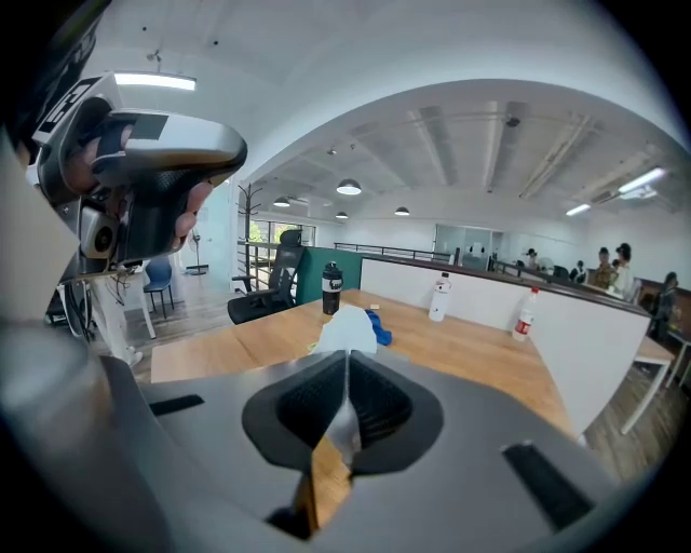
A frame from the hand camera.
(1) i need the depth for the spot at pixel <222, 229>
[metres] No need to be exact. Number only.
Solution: 2.60
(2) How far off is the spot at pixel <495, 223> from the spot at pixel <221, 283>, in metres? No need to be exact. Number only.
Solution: 7.31
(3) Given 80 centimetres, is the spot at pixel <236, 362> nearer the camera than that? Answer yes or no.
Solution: Yes.
